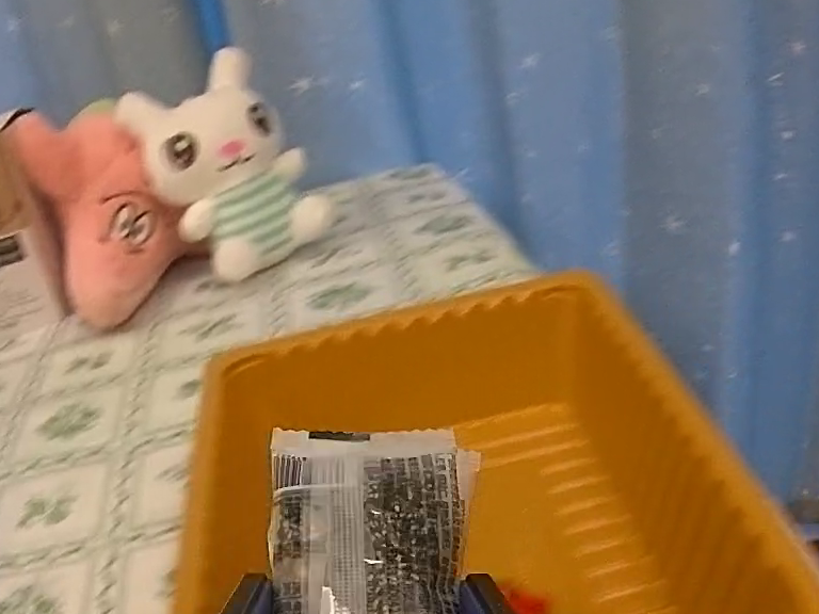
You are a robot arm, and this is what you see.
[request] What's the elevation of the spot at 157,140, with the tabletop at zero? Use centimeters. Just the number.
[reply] 12.9
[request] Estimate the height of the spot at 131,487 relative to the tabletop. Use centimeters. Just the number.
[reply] 0.0
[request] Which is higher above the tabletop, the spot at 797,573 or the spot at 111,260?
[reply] spot at 797,573
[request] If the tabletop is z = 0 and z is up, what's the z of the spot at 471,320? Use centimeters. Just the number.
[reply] 5.6
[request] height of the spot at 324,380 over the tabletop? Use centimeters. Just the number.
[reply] 4.2
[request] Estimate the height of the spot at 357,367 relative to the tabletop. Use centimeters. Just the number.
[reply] 4.5
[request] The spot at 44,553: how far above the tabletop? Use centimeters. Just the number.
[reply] 0.0
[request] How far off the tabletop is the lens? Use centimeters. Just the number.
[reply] 26.6
